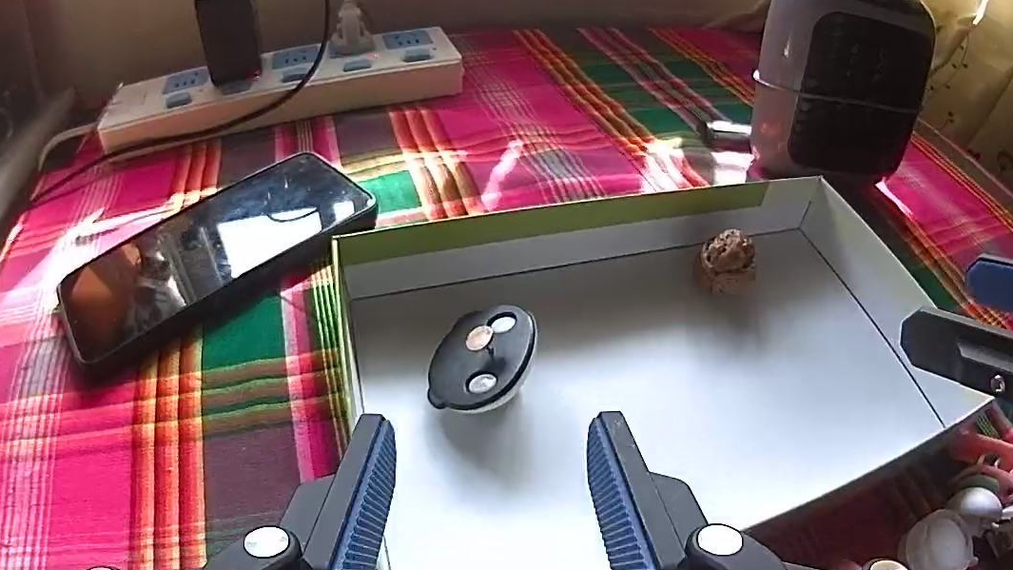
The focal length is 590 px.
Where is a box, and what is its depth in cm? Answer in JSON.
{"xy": [782, 395], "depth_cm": 21.6}
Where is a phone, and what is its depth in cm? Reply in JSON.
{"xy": [232, 245], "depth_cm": 25.8}
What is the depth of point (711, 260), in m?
0.241
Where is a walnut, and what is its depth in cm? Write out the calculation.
Position in the image: (724, 265)
Opposite edges: (726, 230), (726, 294)
Size in pixels = 294 − 230 = 64 px
Actual size ≈ 2.8 cm
Distance from the camera = focal length × actual size / size in pixels = 590 × 2.8 / 64 = 25.8 cm
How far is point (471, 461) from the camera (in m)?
0.195
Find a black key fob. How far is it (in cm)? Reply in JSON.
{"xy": [480, 361], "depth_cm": 20.4}
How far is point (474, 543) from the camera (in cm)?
17.3
